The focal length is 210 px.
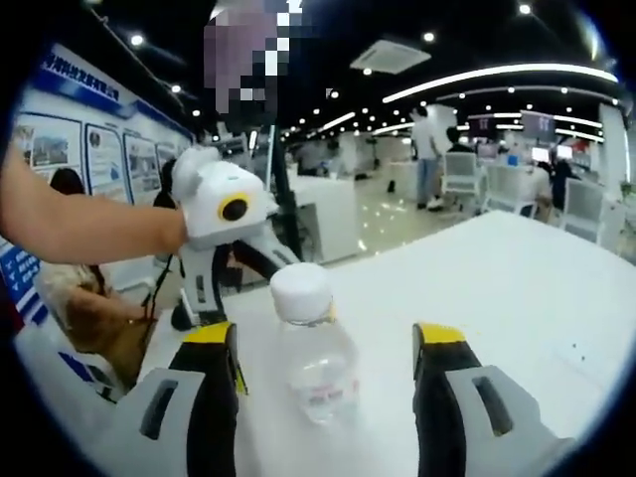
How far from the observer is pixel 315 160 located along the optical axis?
4.776 m

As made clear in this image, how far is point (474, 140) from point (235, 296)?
3458mm

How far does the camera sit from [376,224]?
2961mm

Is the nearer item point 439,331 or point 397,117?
point 439,331

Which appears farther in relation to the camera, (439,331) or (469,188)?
(469,188)

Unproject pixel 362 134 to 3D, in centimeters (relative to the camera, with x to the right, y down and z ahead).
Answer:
(95.5, -239.9, 459.8)

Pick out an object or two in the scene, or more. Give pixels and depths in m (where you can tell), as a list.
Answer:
- bottle (310,358): 0.111 m
- table (517,278)
- seated person (79,288)

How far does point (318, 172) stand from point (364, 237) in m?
2.691

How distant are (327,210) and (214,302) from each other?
1.738m

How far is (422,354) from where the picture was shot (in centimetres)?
7.3

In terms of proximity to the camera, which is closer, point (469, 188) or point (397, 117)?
point (469, 188)

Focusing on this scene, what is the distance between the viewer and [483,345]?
0.190 metres

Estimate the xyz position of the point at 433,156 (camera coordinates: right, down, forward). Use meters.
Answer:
(1.728, -1.214, 2.789)

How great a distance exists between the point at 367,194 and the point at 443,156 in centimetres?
269.7

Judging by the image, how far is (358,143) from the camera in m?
4.691

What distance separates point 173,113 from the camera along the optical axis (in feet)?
9.254

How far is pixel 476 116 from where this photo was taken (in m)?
2.115

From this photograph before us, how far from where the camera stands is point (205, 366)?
6.4cm
